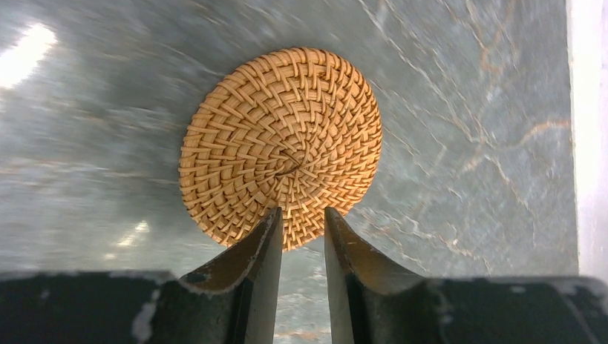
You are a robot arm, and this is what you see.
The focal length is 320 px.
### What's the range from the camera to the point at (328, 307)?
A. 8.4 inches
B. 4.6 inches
A. 8.4 inches

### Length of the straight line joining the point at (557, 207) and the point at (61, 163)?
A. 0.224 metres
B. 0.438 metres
B. 0.438 metres

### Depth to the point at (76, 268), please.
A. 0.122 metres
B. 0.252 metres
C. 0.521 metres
A. 0.122 metres

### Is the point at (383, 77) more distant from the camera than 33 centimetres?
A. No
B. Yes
A. No

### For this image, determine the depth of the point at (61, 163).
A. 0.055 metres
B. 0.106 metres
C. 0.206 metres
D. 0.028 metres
B. 0.106 metres

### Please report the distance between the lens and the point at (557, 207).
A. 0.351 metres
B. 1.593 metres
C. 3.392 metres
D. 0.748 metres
A. 0.351 metres

